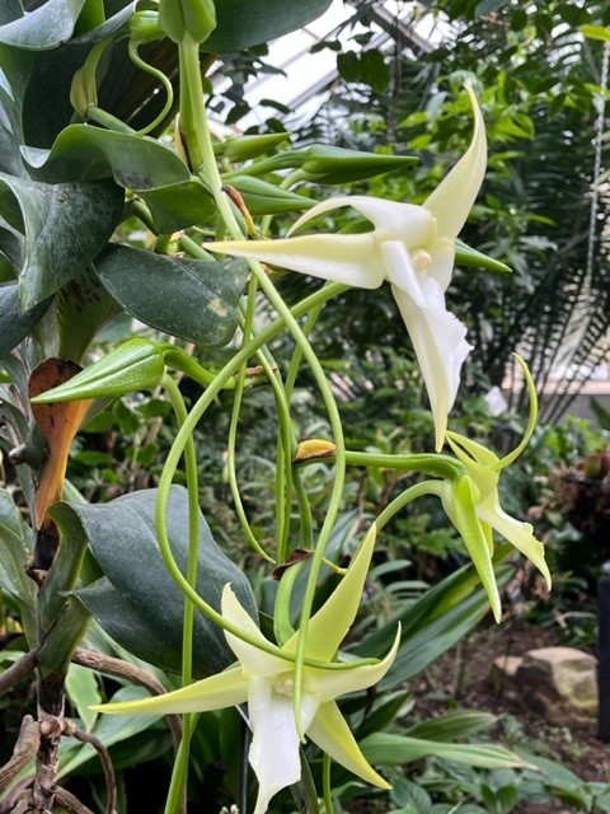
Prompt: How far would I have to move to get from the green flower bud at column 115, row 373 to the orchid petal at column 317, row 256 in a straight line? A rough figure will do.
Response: It comes to 10 centimeters.

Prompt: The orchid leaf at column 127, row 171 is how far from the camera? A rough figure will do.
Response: It's 51 centimeters away.

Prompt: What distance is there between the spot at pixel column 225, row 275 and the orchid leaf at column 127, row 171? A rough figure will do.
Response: Roughly 7 centimeters in a straight line.

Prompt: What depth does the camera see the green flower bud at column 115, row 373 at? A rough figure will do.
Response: The camera is 47 centimeters from the green flower bud at column 115, row 373.

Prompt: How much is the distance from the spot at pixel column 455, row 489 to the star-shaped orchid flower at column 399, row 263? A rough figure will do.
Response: About 11 centimeters.

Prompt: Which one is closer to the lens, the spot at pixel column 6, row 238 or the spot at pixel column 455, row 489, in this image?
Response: I'd say the spot at pixel column 455, row 489.

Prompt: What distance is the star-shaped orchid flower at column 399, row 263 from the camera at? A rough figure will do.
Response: I'd estimate 47 centimeters.

